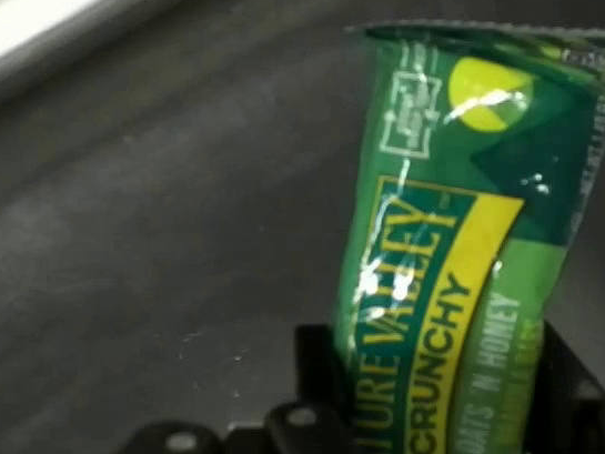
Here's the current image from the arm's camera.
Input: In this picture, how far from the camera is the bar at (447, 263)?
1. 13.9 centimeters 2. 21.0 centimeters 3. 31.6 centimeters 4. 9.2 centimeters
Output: 1. 13.9 centimeters
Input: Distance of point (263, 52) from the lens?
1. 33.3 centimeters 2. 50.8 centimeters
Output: 1. 33.3 centimeters
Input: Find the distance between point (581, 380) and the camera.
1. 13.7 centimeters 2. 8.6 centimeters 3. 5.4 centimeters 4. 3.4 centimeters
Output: 1. 13.7 centimeters
